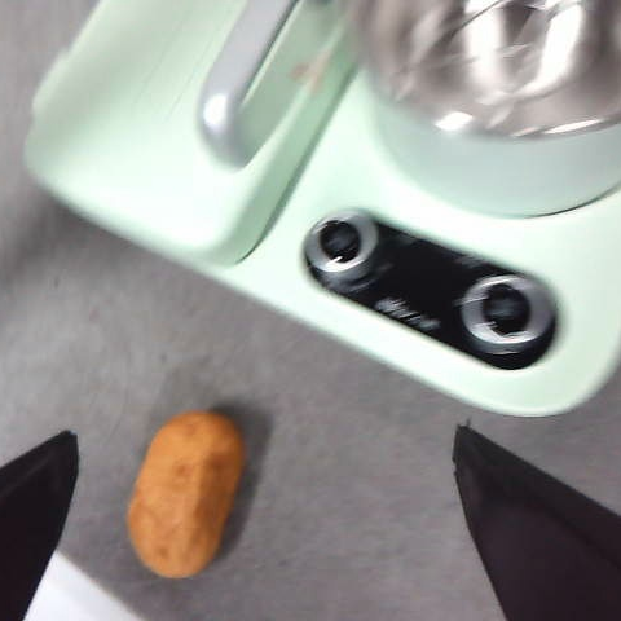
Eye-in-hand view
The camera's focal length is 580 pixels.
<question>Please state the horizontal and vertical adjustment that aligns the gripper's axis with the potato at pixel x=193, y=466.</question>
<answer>In the tool frame, pointing the fingers straight at the potato at pixel x=193, y=466 calls for a shift of 40 mm to the left and 124 mm down.</answer>
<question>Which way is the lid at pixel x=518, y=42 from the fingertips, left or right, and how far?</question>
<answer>To be in line with the lid at pixel x=518, y=42, the fingertips should slide 108 mm to the right.</answer>
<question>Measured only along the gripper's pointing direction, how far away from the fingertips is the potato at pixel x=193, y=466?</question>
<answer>The gripper's remaining advance to be level with the potato at pixel x=193, y=466 is 163 mm.</answer>
